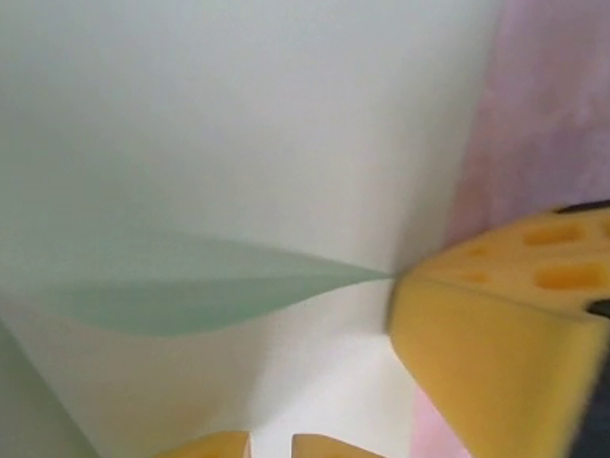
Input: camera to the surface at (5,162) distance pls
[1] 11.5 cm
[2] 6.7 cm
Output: 2
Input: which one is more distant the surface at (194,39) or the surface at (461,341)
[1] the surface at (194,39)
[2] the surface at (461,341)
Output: 2
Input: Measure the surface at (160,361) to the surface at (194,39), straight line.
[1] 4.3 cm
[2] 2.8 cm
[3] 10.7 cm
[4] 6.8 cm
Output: 1
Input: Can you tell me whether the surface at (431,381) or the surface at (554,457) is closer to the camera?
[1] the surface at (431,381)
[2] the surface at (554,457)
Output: 2
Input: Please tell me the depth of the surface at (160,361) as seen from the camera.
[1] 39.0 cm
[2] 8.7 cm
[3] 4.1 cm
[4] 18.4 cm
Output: 2
